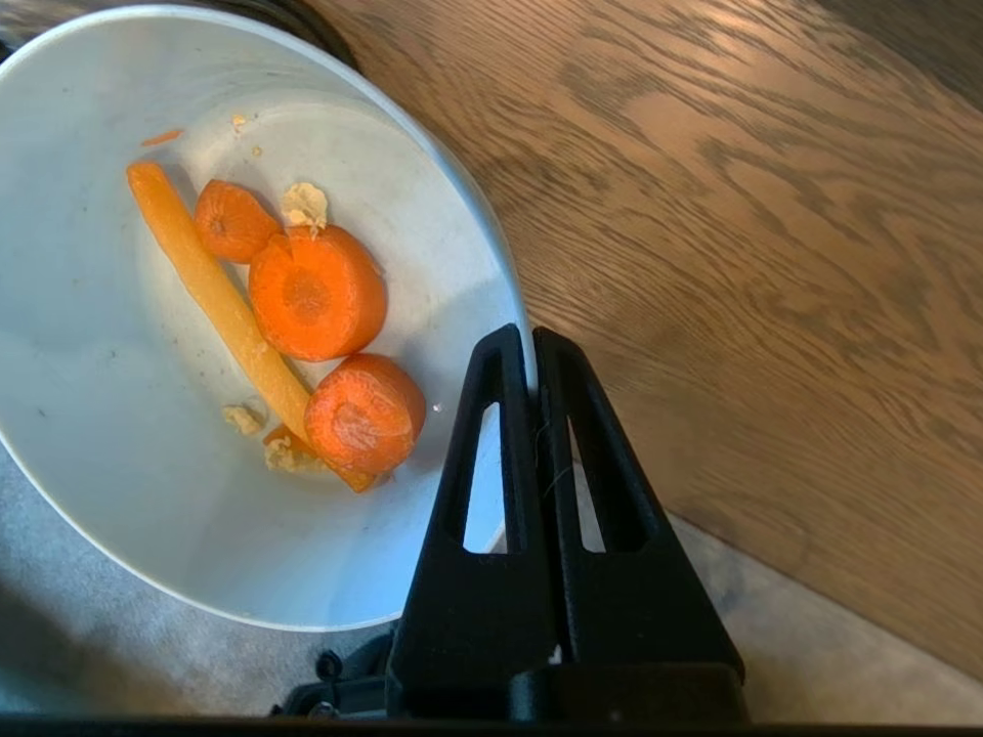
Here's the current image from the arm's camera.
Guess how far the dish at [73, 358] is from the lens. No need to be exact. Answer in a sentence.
It's about 154 mm away.
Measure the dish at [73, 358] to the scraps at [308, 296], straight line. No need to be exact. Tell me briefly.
approx 59 mm
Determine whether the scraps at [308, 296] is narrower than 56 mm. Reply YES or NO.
YES
